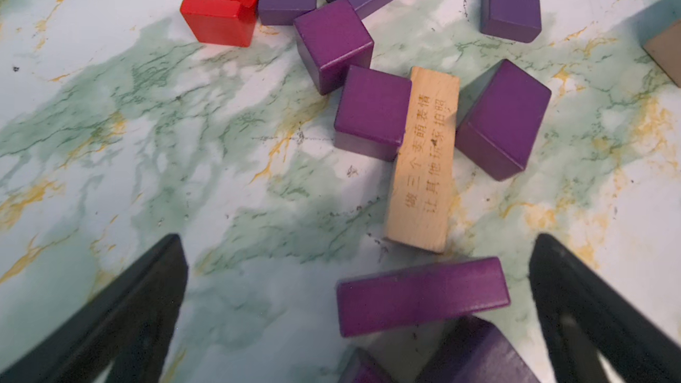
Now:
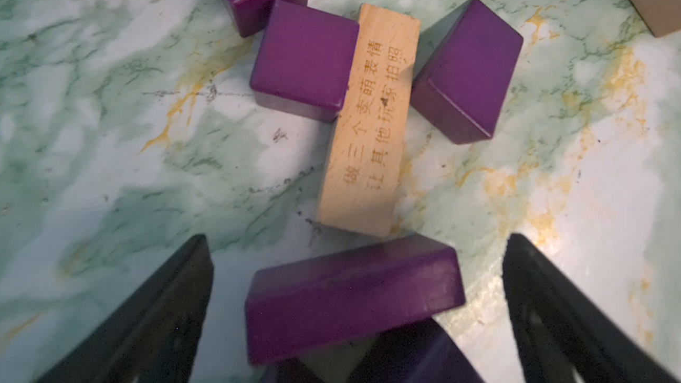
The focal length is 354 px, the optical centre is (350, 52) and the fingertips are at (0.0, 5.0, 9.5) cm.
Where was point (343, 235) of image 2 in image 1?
[406, 253]
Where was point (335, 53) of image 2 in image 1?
[394, 104]
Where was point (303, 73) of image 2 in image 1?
[371, 119]
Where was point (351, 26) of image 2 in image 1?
[406, 83]
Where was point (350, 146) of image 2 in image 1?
[408, 177]
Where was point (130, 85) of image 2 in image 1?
[243, 132]
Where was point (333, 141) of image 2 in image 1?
[394, 174]
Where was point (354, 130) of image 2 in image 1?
[411, 165]
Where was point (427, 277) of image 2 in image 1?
[477, 279]
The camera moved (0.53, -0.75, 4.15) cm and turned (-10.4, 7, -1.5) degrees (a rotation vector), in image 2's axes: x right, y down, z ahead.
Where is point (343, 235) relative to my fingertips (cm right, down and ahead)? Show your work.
Match in image 1: (406, 253)
Lens distortion: small
With the camera's turn undone = (406, 253) rotated by (10.4, -7, 1.5) degrees = (356, 174)
Disparity in y = 174 − 235 = -61 px
Pixels from centre = 174 − 52 = 122 px
Depth = (focal length × move down − pixels from centre × move ahead) / disparity = (354 × (-0.75) − 122 × 4.15) / (-61) = (-265.5 − 506.3) / (-61) = -771.8 / (-61) = 12.7 cm
Right of the camera ≈ -0.2 cm
Down from the camera ≈ 6.2 cm
From the fingertips = (right, down, depth) − fingertips = (-0.2, 6.2, 12.7) − (0.0, 5.0, 9.5) = (-0.2, 1.2, 3.2) cm
Would the fingertips close on that exact spot? no
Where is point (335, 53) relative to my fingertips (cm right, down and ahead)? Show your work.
Match in image 1: (394, 104)
Lens distortion: small
With the camera's turn undone = (394, 104) rotated by (10.4, -7, 1.5) degrees = (350, 40)
Disparity in x = 350 − 335 = 15 px
Pixels from centre = 350 − 350 = 0 px
Depth = (focal length × move right − pixels from centre × move ahead) / disparity = (354 × 0.53 − 0 × 4.15) / 15 = (187.62 − 0) / 15 = 187.62 / 15 = 12.5 cm
Right of the camera = (x − centre x) × depth / focal length = (335 − 350) × 12.5 / 354 = -0.5 cm
Down from the camera = (y − centre y) × depth / focal length = (53 − 52) × 12.5 / 354 = 0.0 cm
From the fingertips = (right, down, depth) − fingertips = (-0.5, 0.0, 12.5) − (0.0, 5.0, 9.5) = (-0.5, -5.0, 3.0) cm
Would the fingertips close on that exact spot? no
